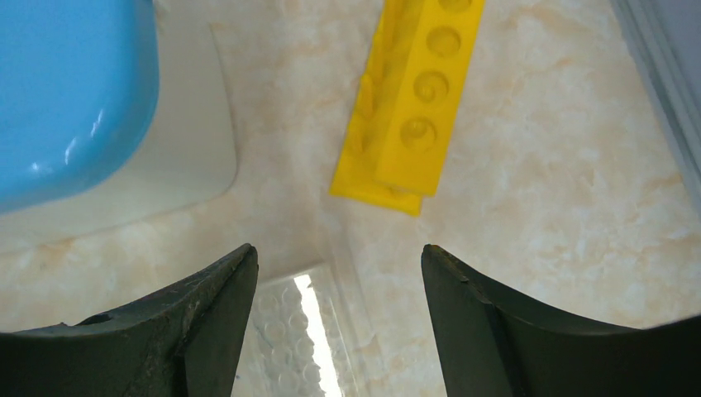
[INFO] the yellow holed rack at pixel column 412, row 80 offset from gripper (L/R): 1.7 inches to the right
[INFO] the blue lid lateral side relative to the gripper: left
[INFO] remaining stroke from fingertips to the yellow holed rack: 4.8 inches
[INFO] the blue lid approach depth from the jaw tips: 1.9 inches
